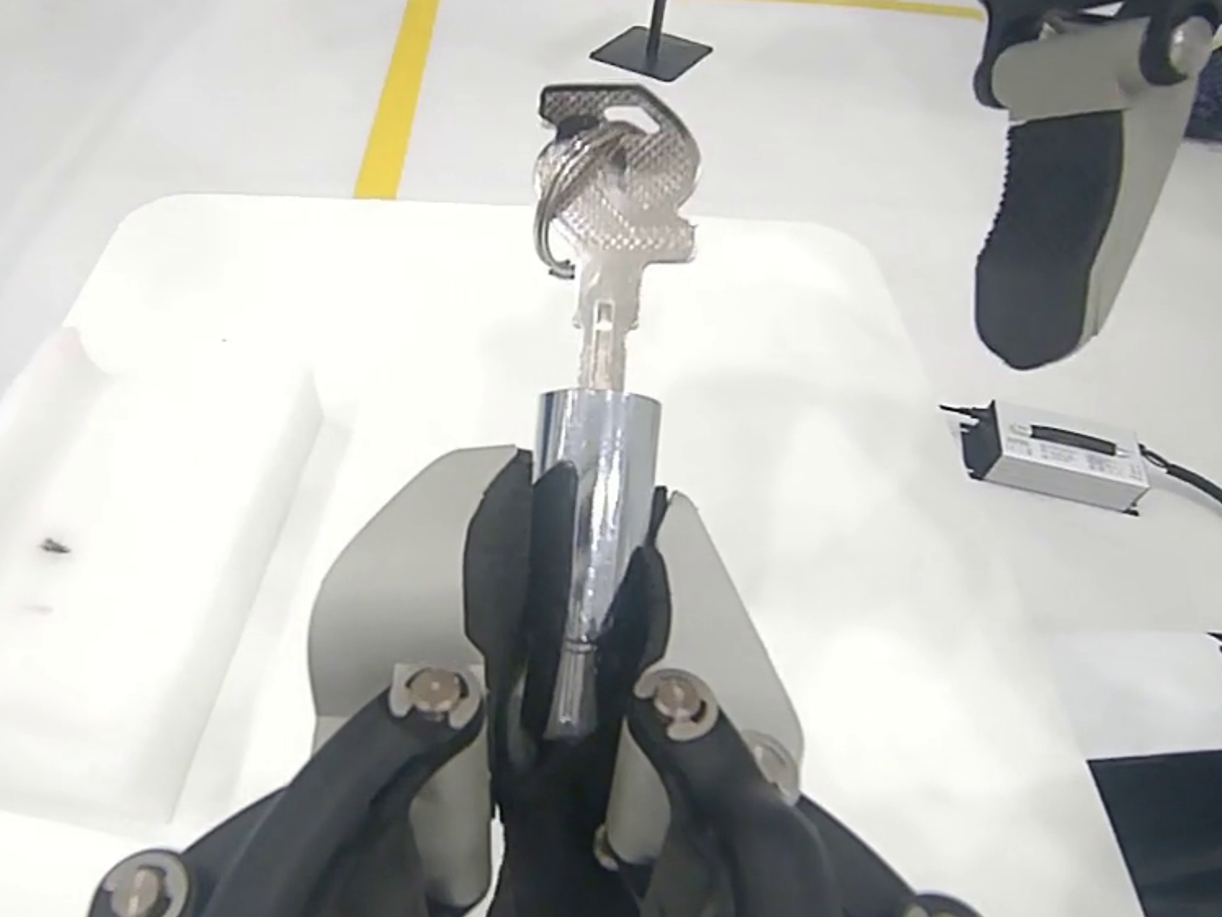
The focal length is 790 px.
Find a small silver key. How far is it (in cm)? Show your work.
Location: (619, 165)
Endpoints: (534, 236), (693, 241)
Size in pixels = sqrt((693 - 534)**2 + (241 - 236)**2) = 159 px
Physical size ~ 2.5 cm
Distance from the camera = focal length * physical size / size in pixels = 790 * 2.5 / 159 = 12.4 cm
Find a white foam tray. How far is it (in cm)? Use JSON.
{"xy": [40, 651], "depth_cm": 37.2}
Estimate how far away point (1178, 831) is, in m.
0.64
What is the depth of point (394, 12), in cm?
244.8
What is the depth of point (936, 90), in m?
2.23
